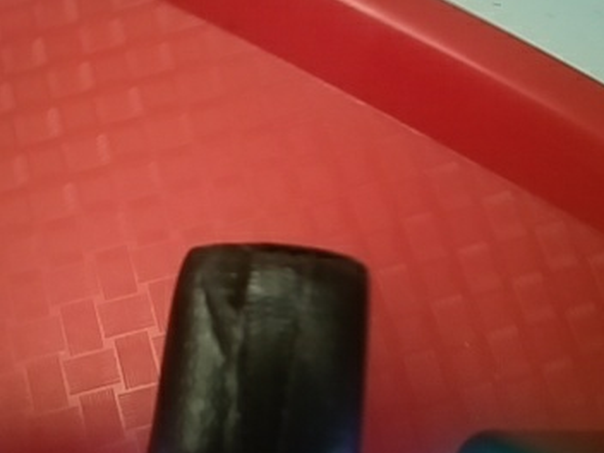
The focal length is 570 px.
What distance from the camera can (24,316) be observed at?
0.101m

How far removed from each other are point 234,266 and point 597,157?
7.9 cm

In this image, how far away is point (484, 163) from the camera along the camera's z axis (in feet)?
0.406

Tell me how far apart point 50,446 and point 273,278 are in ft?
0.204

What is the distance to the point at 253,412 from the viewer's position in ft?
0.201

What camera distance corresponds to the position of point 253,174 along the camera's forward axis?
0.384 feet

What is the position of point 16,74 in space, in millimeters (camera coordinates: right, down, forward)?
(-60, -33, 115)

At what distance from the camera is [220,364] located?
0.062 metres

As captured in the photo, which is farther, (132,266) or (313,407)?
(132,266)

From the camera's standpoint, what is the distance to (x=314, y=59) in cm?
12.2

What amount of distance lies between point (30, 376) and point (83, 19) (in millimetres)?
77

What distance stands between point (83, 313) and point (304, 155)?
5.5 cm

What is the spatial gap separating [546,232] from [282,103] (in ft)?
0.197

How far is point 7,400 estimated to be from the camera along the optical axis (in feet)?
0.315

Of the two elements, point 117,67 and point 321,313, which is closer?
point 321,313

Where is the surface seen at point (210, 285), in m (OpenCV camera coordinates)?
(-0.010, 0.007, 0.065)

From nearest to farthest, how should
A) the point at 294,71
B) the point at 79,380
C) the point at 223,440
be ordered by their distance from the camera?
1. the point at 223,440
2. the point at 79,380
3. the point at 294,71

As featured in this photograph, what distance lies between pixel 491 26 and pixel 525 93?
1.4cm

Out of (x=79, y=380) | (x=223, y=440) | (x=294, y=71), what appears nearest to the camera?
(x=223, y=440)

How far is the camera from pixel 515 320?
116 millimetres

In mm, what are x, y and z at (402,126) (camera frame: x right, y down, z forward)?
(21, -21, 125)

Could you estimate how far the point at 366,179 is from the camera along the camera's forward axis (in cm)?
12.0

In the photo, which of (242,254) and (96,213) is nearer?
(242,254)
